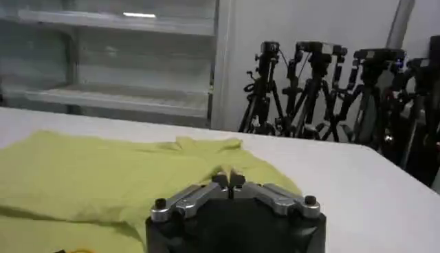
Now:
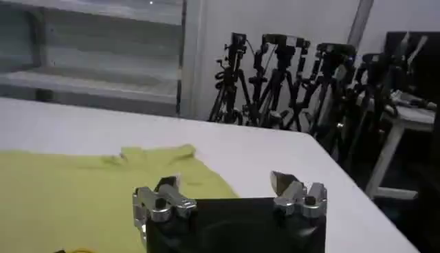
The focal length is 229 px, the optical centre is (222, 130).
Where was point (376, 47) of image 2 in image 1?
[418, 52]
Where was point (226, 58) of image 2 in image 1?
[257, 69]
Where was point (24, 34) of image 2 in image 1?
[60, 53]
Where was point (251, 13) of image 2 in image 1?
[280, 24]
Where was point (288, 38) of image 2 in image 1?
[324, 45]
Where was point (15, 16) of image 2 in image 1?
[54, 38]
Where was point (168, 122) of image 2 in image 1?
[206, 134]
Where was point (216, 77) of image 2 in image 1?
[245, 90]
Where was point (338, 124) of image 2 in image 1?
[387, 137]
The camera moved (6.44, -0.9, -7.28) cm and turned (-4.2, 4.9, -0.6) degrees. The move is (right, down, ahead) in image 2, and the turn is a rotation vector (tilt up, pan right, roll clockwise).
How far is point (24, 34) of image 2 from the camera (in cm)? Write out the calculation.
Same point in image 1: (60, 53)
Lens distortion: small
Corrected for the turn = (60, 53) rotated by (4.2, -4.9, 0.6) degrees = (24, 26)
Disparity in y = 26 − 34 = -8 px, too small to triangulate
Depth ≈ 128.0 cm
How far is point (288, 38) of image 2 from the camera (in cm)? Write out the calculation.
Same point in image 1: (324, 45)
Lens distortion: small
Corrected for the turn = (324, 45) rotated by (4.2, -4.9, 0.6) degrees = (305, 30)
Disparity in x = 305 − 288 = 17 px
Pixels from centre = 305 − 222 = 83 px
Depth = (focal length × move right − pixels from centre × move ahead) ÷ disparity = (229 × 6.44 − 83 × (-7.28)) ÷ 17 = (1474.76 − (-604.24)) ÷ 17 = 2079 ÷ 17 = 122.3 cm
